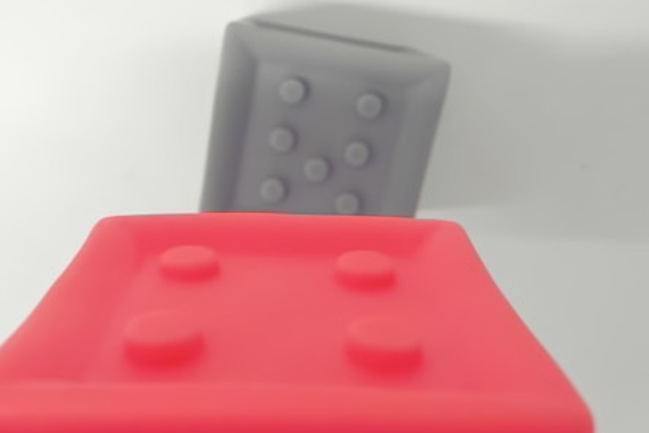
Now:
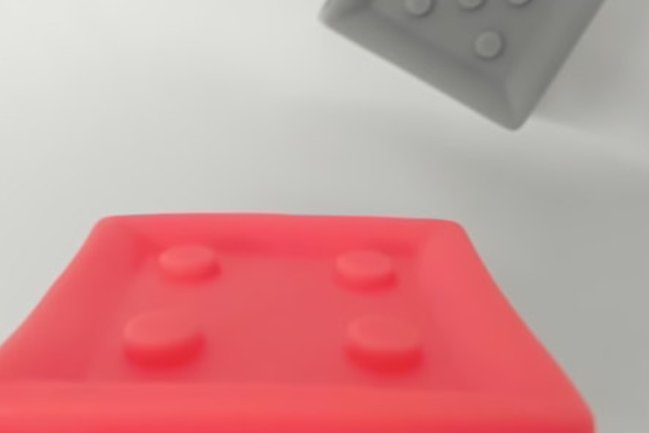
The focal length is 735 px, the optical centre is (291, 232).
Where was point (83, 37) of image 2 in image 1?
[22, 267]
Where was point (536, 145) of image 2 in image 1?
hidden
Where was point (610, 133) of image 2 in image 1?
[518, 200]
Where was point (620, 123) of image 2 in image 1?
[525, 189]
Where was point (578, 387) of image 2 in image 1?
hidden
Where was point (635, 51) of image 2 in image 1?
[514, 123]
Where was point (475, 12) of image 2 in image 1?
[326, 182]
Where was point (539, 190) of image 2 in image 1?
hidden
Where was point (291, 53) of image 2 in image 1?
hidden
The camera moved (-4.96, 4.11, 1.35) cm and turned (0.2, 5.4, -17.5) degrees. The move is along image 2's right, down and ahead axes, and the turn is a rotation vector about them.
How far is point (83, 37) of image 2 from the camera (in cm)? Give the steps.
Same point in image 1: (22, 267)
Lens distortion: small
With the camera's turn undone = (22, 267) rotated by (-0.2, -5.4, 17.5) degrees = (-57, 174)
Disparity in x = -57 - 83 = -140 px
Pixels from centre = -57 - 291 = -348 px
Depth = (focal length × move right - pixels from centre × move ahead) / disparity = (735 × (-4.96) - (-348) × 1.35) / (-140) = (-3645.6 - (-469.8)) / (-140) = -3175.8 / (-140) = 22.7 cm
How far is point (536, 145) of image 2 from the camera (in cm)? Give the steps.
Same point in image 1: hidden, so can't triangulate
Estimated depth ≈ 23.6 cm
